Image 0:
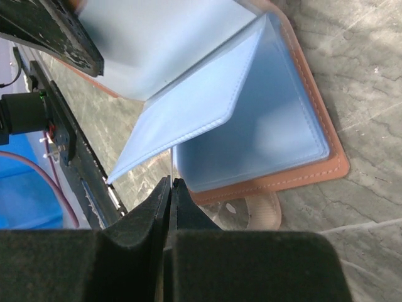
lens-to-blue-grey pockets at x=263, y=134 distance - 139 mm
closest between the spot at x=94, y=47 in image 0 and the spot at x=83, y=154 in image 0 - the spot at x=94, y=47 in image 0
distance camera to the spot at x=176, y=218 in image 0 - 88 mm
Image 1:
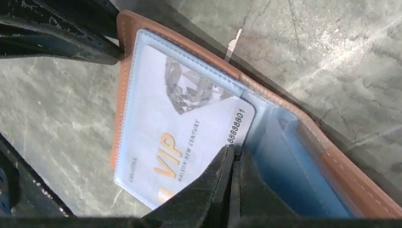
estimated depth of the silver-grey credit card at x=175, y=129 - 164 mm
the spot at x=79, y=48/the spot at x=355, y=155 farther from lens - the spot at x=79, y=48
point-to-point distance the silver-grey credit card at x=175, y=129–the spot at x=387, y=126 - 88 mm
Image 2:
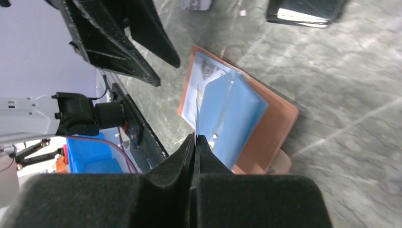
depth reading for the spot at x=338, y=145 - 152 mm
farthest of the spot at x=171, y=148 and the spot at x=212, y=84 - the spot at x=171, y=148
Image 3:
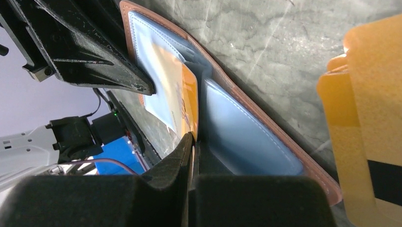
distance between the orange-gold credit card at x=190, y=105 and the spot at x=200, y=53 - 29 mm
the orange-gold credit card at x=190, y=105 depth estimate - 122 mm
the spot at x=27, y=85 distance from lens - 597 mm
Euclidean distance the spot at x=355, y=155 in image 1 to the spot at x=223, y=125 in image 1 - 52 mm
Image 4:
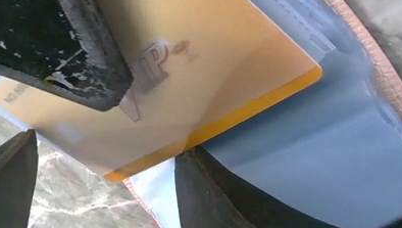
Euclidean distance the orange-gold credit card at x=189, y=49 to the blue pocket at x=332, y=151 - 44 mm
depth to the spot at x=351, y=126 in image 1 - 120 mm
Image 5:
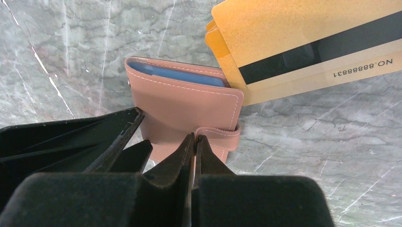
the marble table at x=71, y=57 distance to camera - 153 mm
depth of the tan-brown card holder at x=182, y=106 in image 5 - 145 mm
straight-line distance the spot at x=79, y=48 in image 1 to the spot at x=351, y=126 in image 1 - 106 mm
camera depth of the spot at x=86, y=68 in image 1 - 215 mm
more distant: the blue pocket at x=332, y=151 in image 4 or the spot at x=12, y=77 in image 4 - the blue pocket at x=332, y=151 in image 4
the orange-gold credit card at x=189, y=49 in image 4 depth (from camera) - 108 mm
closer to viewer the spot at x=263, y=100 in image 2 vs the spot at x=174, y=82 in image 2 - the spot at x=263, y=100 in image 2
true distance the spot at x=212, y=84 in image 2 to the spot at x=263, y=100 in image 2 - 74 mm
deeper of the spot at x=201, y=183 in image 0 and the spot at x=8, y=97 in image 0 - the spot at x=8, y=97 in image 0
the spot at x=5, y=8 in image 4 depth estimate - 87 mm
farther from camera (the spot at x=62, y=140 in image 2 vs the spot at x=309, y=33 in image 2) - the spot at x=62, y=140 in image 2
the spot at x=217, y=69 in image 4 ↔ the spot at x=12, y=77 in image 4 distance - 49 mm
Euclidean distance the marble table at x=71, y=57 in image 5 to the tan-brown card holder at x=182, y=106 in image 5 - 93 mm
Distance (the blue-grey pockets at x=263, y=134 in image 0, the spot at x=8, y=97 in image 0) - 402 mm
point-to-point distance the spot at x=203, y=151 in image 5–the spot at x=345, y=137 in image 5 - 106 mm
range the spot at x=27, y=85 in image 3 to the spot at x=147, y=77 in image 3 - 619 mm
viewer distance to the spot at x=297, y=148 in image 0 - 128 mm
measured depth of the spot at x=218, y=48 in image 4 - 106 mm
